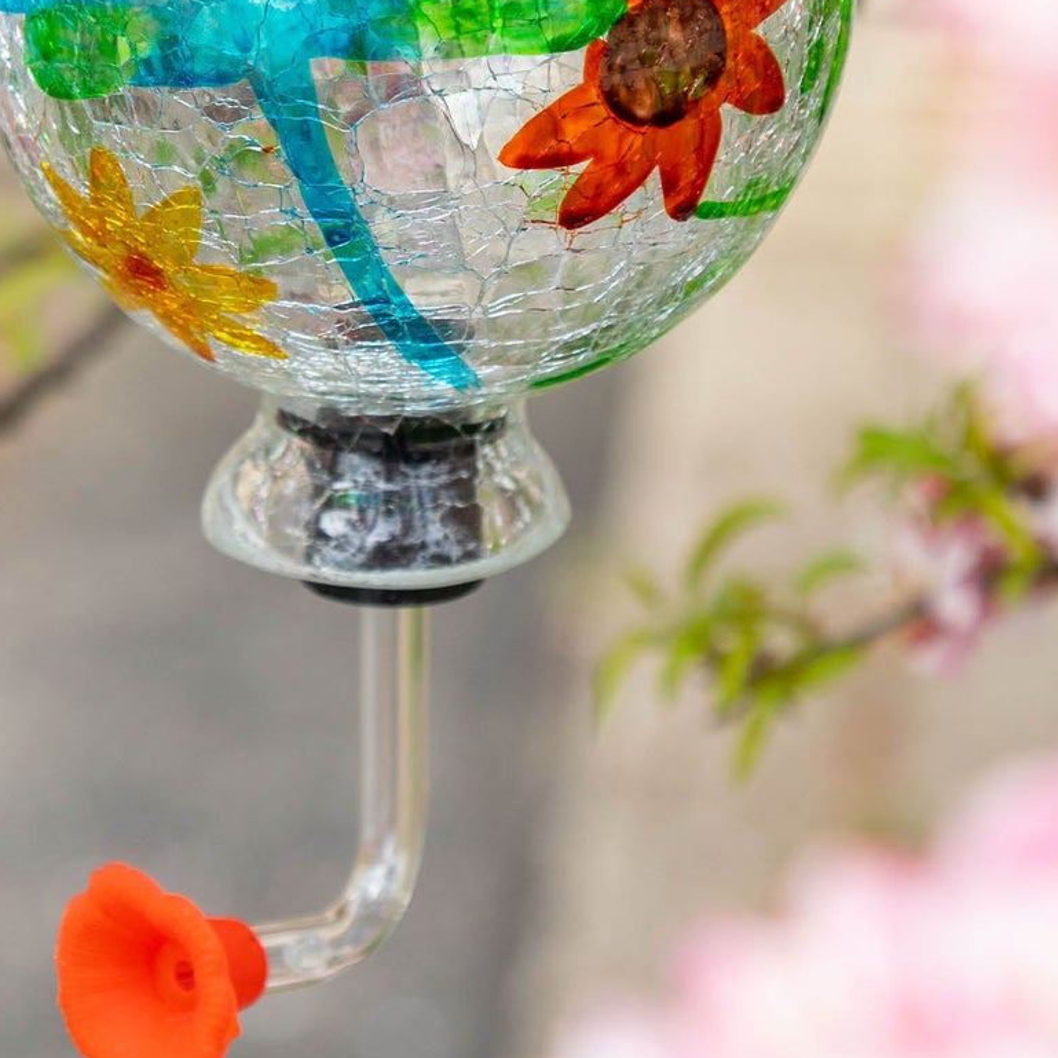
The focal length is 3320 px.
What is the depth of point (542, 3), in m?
0.409
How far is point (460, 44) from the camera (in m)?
0.407
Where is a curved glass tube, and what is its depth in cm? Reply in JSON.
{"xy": [376, 805], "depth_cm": 52.1}
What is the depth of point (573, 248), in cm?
42.5
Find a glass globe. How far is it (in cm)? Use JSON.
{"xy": [407, 10], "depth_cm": 40.6}
